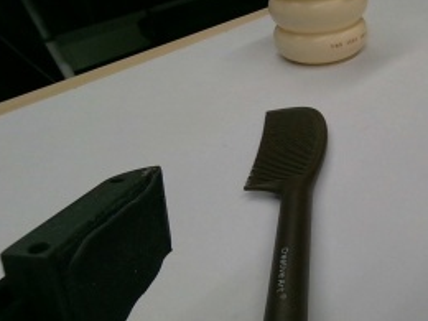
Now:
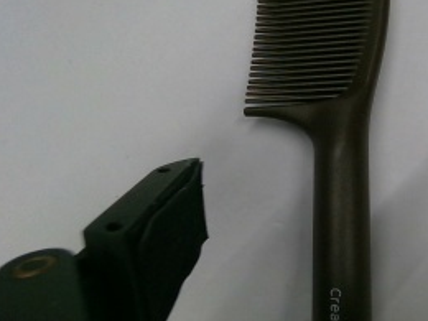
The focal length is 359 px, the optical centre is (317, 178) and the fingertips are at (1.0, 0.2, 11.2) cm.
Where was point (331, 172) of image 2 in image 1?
[288, 204]
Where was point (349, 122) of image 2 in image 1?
[301, 185]
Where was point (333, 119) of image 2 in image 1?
[291, 183]
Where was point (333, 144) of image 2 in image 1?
[291, 193]
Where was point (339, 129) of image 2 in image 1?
[295, 188]
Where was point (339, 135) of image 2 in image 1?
[295, 191]
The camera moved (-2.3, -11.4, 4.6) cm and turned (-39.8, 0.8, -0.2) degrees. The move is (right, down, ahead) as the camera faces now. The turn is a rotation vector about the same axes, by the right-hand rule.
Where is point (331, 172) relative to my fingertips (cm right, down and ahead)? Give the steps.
Match in image 1: (288, 204)
Lens distortion: small
With the camera's turn undone = (288, 204) rotated by (39.8, -0.8, 0.2) degrees = (276, -80)
Parallax in y = -80 - 172 = -252 px
Pixels from centre = -80 - 178 = -258 px
Depth = (focal length · move down - pixels from centre · move ahead) / parallax = (359 · (-11.4) - (-258) · 4.6) / (-252) = (-4092.6 - (-1186.8)) / (-252) = -2905.8 / (-252) = 11.5 cm
Right of the camera = (x - centre x) · depth / focal length = (331 - 317) · 11.5 / 359 = 0.4 cm
Down from the camera = (y - centre y) · depth / focal length = (172 - 178) · 11.5 / 359 = -0.2 cm
From the fingertips = (right, down, depth) - fingertips = (0.4, -0.2, 11.5) - (1.0, 0.2, 11.2) = (-0.6, -0.4, 0.3) cm
Is that point where the fingertips would close? yes
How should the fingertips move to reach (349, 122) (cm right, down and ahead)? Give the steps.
Match in image 1: (301, 185)
Lens distortion: small
With the camera's turn undone = (301, 185) rotated by (39.8, -0.8, 0.2) degrees = (291, -110)
Parallax in y = -110 - 122 = -232 px
Pixels from centre = -110 - 178 = -288 px
Depth = (focal length · move down - pixels from centre · move ahead) / parallax = (359 · (-11.4) - (-288) · 4.6) / (-232) = (-4092.6 - (-1324.8)) / (-232) = -2767.8 / (-232) = 11.9 cm
Right of the camera = (x - centre x) · depth / focal length = (349 - 317) · 11.9 / 359 = 1.1 cm
Down from the camera = (y - centre y) · depth / focal length = (122 - 178) · 11.9 / 359 = -1.9 cm
From the fingertips = (right, down, depth) - fingertips = (1.1, -1.9, 11.9) - (1.0, 0.2, 11.2) = (0.1, -2.1, 0.7) cm
Is that point where the fingertips would close? maybe
